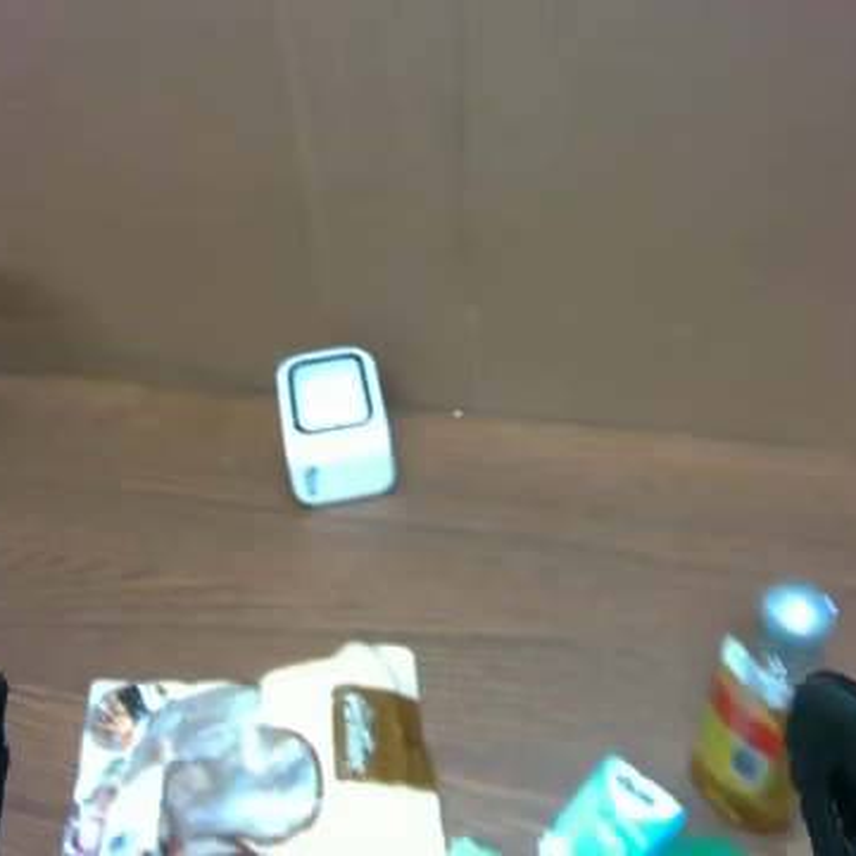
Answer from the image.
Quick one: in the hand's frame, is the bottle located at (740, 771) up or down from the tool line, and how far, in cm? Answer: 27.6 down
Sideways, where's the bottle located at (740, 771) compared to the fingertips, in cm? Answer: 17.5 right
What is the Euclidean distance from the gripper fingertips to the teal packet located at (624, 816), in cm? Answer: 39.5
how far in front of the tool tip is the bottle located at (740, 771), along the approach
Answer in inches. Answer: 9.2
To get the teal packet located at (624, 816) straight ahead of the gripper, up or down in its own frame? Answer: down
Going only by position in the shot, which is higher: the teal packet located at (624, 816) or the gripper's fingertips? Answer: the gripper's fingertips
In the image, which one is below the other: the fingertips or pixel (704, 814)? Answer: pixel (704, 814)
